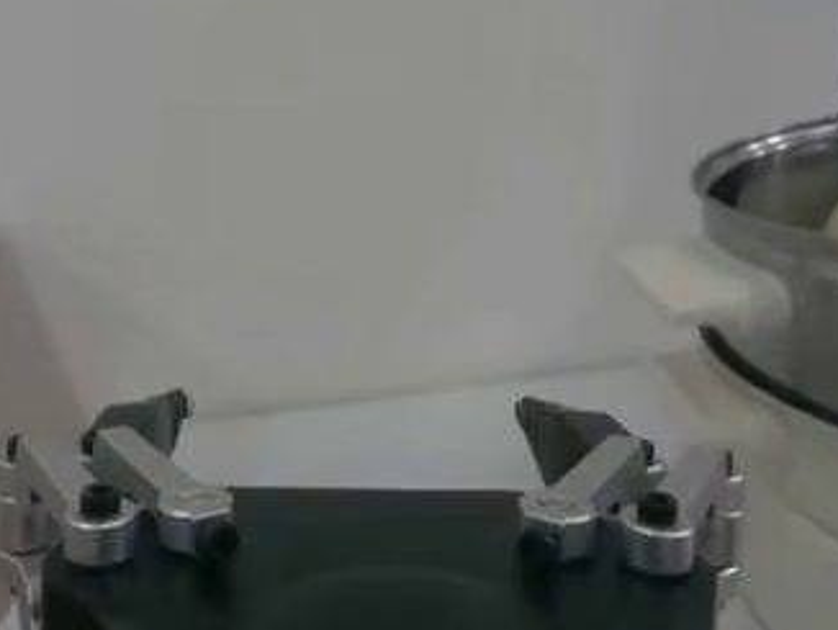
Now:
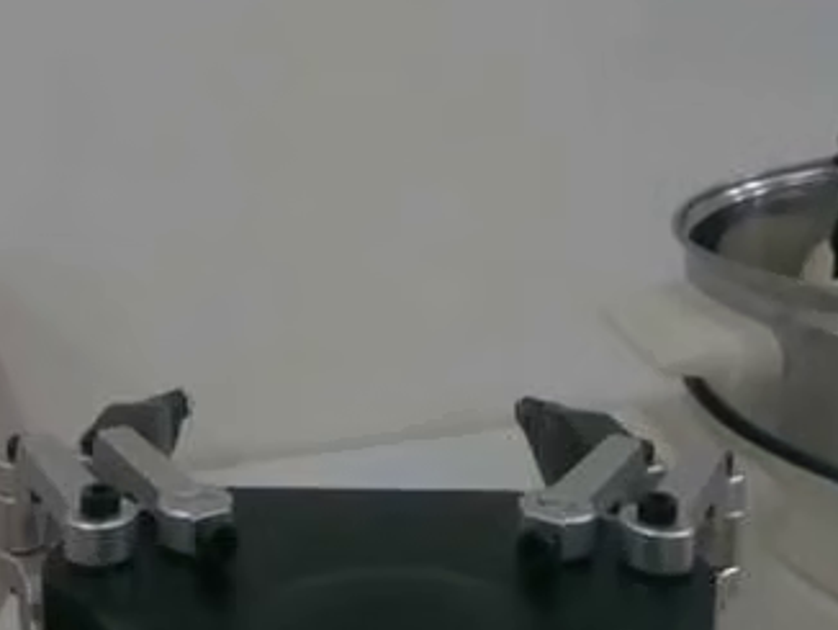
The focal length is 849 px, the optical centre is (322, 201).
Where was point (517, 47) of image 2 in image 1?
[547, 3]
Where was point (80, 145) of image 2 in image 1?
[116, 106]
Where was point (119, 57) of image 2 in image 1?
[152, 19]
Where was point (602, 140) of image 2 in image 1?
[634, 95]
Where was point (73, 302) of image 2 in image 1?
[111, 259]
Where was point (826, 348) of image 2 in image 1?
[837, 298]
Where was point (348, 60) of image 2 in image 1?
[377, 18]
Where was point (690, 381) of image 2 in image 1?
[704, 331]
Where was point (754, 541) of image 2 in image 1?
[769, 488]
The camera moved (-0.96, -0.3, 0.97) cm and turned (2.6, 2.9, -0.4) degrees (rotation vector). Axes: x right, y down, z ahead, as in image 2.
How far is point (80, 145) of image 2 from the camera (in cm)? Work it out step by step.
Match in image 1: (116, 106)
Lens distortion: small
With the camera's turn undone = (116, 106) rotated by (-2.6, -2.9, 0.4) degrees = (71, 142)
Shift in x = 71 - 80 = -9 px, too small to triangulate
Depth ≈ 67.9 cm
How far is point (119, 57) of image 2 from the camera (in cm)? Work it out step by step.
Match in image 1: (152, 19)
Lens distortion: small
With the camera's turn undone = (152, 19) rotated by (-2.6, -2.9, 0.4) degrees = (110, 56)
Shift in x = 110 - 119 = -9 px, too small to triangulate
Depth ≈ 66.7 cm
